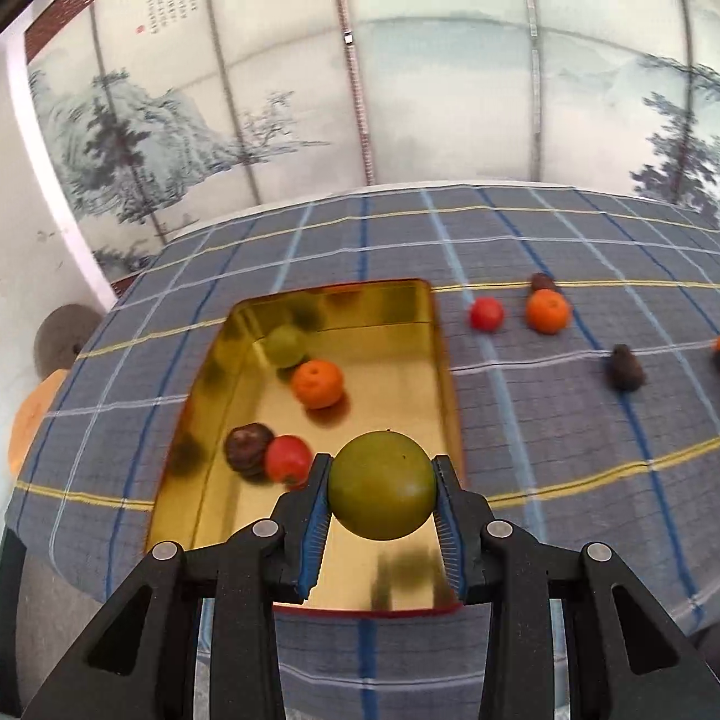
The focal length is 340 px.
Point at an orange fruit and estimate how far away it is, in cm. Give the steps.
Location: (318, 381)
Edges: (291, 384), (343, 384)
Apparent size = 343 − 291 = 52 px
Physical size ≈ 3.9 cm
Depth = focal length × physical size / apparent size = 340 × 3.9 / 52 = 25.5 cm
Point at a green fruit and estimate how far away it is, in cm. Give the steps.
Location: (383, 488)
Edges: (328, 485), (435, 485)
Apparent size = 435 − 328 = 107 px
Physical size ≈ 3.3 cm
Depth = focal length × physical size / apparent size = 340 × 3.3 / 107 = 10.5 cm
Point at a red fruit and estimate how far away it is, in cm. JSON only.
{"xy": [288, 456], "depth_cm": 20.1}
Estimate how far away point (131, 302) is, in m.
0.443
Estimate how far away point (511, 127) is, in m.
0.720
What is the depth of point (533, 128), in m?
0.711
